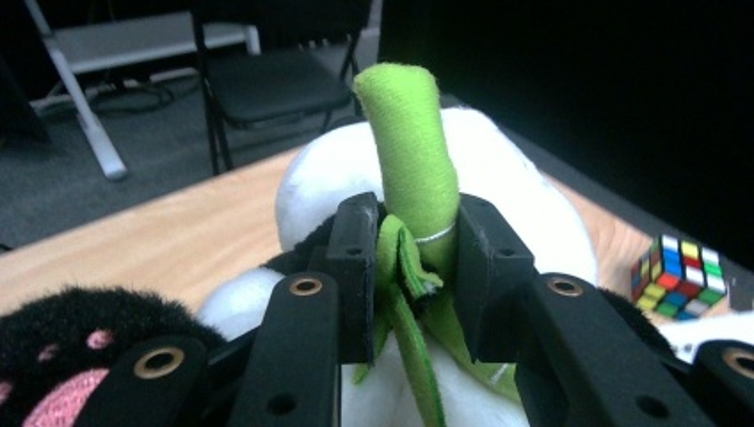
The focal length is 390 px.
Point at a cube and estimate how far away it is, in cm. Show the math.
Pixel: (680, 287)
Endpoints: (668, 315), (691, 242)
Apparent span = sqrt((691 - 668)^2 + (315 - 242)^2) = 77 px
Actual span ≈ 7.9 cm
Distance from the camera = focal length * actual span / apparent span = 390 * 7.9 / 77 = 40.0 cm
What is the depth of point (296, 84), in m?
1.111
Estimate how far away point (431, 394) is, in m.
0.086
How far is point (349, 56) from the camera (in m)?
1.134
